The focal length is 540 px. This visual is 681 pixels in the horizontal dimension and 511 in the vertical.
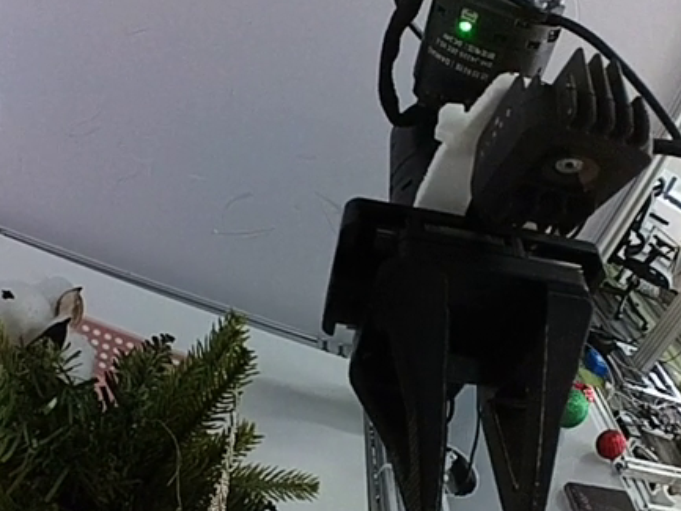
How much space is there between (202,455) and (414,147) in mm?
166

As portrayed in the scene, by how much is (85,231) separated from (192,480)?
2.406 feet

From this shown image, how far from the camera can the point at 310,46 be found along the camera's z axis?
70.1 cm

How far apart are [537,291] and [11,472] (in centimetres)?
18.9

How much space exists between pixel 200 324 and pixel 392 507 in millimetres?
394

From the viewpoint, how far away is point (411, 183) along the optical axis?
22.9cm

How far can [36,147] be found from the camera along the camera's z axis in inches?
29.31

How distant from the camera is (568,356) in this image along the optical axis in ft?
0.531

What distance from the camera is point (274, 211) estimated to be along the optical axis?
0.820 metres

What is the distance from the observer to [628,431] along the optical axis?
8.298 ft

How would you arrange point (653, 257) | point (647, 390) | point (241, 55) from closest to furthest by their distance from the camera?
point (241, 55) → point (647, 390) → point (653, 257)

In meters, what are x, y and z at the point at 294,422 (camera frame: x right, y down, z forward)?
(-0.063, 0.227, 0.706)

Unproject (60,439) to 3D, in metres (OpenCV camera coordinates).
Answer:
(-0.099, 0.064, 0.163)

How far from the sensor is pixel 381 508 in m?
0.625

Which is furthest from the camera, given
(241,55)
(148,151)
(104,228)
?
(104,228)

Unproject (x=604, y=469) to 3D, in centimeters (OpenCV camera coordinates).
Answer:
(49.2, 39.4, 85.8)

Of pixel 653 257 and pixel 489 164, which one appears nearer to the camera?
pixel 489 164

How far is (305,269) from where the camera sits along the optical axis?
872mm

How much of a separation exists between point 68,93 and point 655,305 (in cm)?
496.8

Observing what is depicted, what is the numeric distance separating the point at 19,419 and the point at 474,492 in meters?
0.691

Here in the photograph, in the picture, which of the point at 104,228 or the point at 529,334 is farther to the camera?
the point at 104,228

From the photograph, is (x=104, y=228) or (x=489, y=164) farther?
(x=104, y=228)

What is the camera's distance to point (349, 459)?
0.685 metres
